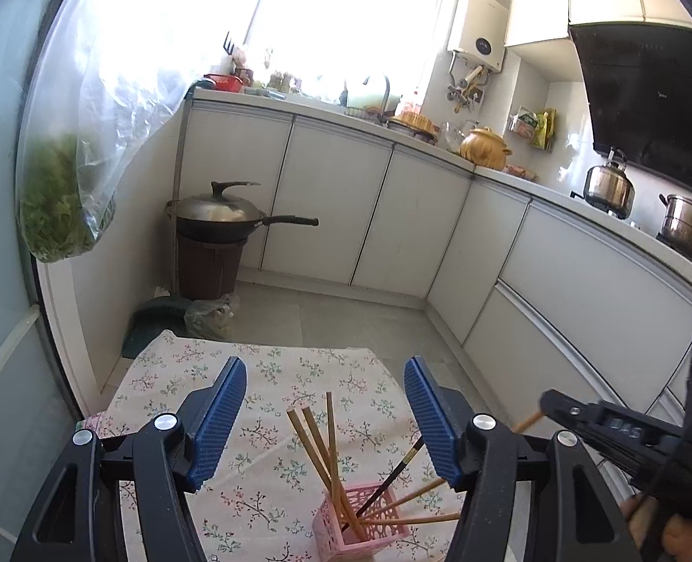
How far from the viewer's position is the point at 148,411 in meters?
0.354

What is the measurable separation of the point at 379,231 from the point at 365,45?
1.188 m

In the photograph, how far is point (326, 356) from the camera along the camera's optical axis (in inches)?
23.49

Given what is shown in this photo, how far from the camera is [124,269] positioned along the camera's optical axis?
0.686 metres

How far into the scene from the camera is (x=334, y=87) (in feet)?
4.778

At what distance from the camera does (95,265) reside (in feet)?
1.676

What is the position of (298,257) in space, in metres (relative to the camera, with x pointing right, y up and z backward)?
(-0.199, 0.098, -1.263)

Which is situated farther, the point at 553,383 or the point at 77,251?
the point at 553,383

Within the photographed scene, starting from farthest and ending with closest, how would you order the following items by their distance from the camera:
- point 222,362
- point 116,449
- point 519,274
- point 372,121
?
point 372,121 → point 519,274 → point 222,362 → point 116,449

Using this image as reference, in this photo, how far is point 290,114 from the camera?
0.983m

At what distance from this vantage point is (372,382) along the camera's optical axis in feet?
1.877

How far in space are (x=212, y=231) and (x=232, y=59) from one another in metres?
1.115

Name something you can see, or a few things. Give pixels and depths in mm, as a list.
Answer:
- floral tablecloth [253,478]: 329 mm
- white cabinets [376,221]: 1247 mm
- pink lattice holder [360,522]: 260 mm
- covered wok [224,213]: 836 mm

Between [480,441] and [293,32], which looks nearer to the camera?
[480,441]

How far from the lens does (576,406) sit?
0.147m

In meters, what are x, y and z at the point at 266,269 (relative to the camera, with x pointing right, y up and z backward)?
(-0.335, 0.051, -1.261)

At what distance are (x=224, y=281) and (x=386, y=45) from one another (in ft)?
5.317

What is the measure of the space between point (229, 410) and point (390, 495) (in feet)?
0.897
